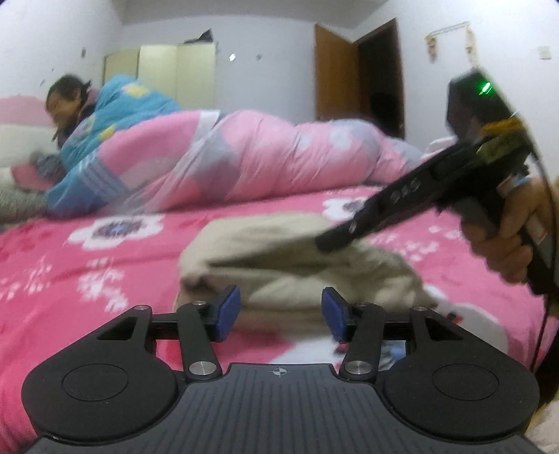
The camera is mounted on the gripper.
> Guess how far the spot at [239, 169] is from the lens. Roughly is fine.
0.68 metres
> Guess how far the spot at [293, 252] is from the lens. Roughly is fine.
0.20 metres
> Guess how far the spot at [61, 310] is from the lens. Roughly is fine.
0.20 metres
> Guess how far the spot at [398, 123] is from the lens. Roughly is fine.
2.01 metres
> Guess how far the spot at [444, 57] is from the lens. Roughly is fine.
1.32 metres
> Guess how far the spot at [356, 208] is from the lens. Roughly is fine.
0.66 metres
